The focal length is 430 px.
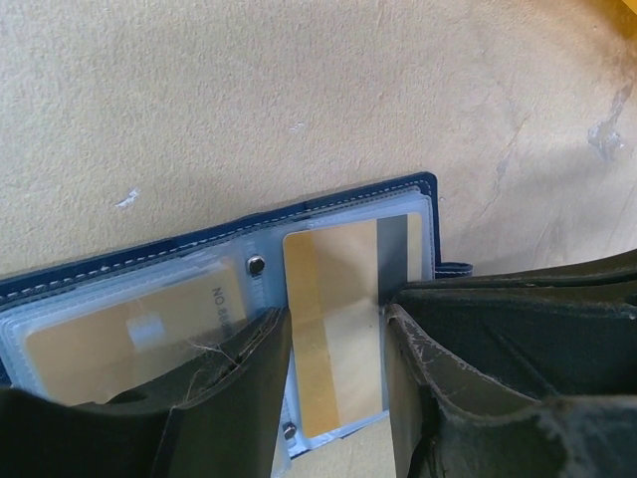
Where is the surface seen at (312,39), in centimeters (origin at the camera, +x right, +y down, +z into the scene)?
(-0.2, -6.2, 13.4)

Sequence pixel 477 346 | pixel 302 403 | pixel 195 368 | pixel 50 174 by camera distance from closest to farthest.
pixel 195 368 < pixel 50 174 < pixel 477 346 < pixel 302 403

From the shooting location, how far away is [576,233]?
229mm

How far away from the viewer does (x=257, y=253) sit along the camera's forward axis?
0.471ft

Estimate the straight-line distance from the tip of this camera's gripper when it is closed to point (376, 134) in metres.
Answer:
0.066

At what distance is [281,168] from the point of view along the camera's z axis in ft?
0.464

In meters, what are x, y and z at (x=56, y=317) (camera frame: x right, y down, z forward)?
(-0.071, 0.021, 0.122)

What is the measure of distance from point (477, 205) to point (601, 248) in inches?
4.70

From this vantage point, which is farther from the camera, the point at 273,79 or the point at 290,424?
the point at 290,424

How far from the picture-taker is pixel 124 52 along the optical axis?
11.4 centimetres

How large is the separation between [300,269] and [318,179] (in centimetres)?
3.2

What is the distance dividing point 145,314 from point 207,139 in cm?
5.5

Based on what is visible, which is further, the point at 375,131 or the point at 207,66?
the point at 375,131

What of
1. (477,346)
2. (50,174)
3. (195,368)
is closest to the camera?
(195,368)

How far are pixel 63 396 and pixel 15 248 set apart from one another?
45 mm

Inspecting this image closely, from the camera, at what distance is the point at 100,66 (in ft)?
0.370

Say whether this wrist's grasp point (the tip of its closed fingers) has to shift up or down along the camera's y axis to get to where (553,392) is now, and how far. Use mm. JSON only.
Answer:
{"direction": "down", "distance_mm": 22}

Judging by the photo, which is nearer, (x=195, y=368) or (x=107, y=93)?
(x=195, y=368)

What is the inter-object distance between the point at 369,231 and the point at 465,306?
0.145ft

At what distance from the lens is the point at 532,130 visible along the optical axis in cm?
19.0

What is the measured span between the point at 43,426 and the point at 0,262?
0.316 ft

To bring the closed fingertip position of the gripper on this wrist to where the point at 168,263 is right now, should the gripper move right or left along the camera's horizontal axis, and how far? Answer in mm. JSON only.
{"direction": "left", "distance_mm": 50}

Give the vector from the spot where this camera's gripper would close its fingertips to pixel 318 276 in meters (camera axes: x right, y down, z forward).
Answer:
(-0.006, -0.013, 0.006)

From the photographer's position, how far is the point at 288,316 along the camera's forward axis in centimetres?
14.3

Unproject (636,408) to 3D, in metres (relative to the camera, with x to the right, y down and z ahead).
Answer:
(0.024, 0.013, 0.030)

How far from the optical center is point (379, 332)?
0.574 feet

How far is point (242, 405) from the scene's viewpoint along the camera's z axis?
3.42 inches
